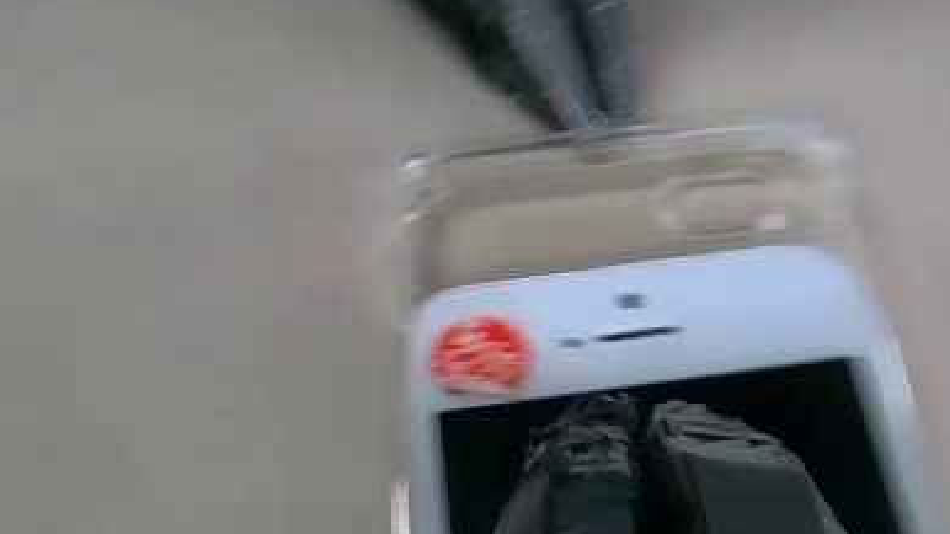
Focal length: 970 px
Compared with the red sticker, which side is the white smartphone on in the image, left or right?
right

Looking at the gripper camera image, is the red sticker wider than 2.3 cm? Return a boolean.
False

